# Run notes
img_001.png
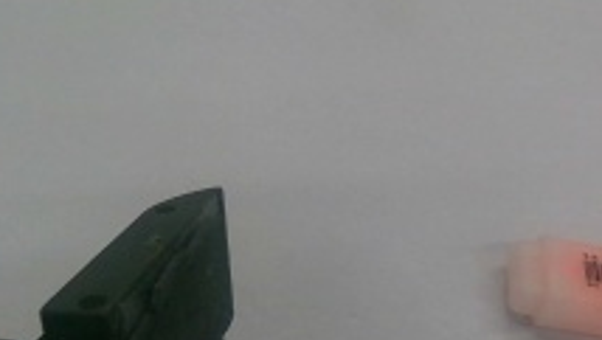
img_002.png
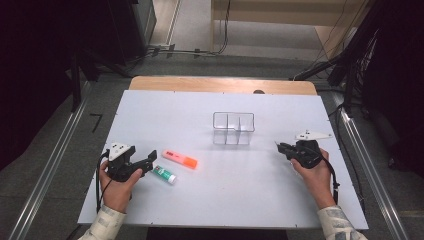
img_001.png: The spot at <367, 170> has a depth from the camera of 190 millimetres.
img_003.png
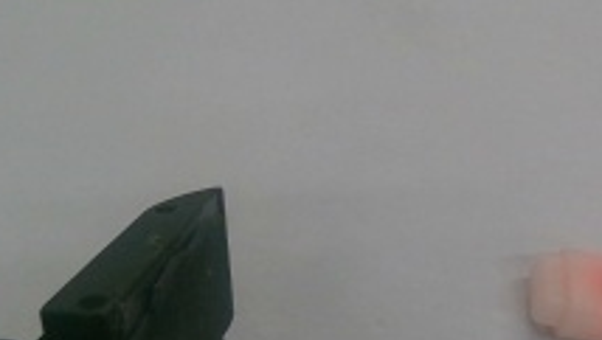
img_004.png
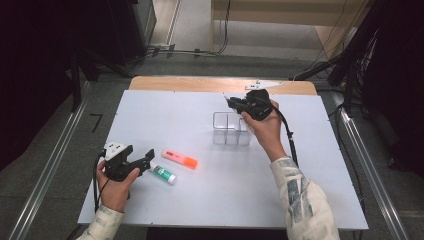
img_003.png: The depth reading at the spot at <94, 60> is 220 millimetres.
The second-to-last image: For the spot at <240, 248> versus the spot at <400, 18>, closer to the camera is the spot at <240, 248>.
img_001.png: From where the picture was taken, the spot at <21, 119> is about 196 millimetres away.
